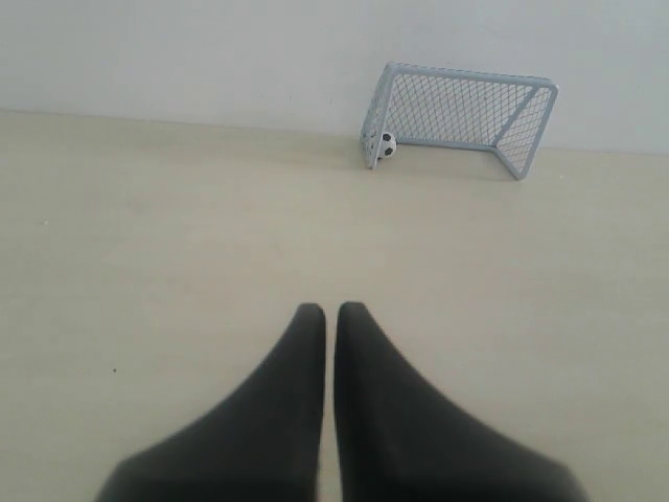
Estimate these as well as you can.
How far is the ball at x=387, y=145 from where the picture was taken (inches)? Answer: About 24.9in.
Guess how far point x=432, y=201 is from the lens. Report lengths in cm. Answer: 57.4cm or so.
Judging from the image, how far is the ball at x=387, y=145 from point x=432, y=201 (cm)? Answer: About 10.2cm, straight-line.
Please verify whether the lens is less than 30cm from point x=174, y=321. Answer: No.
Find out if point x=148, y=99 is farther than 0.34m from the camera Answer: Yes.
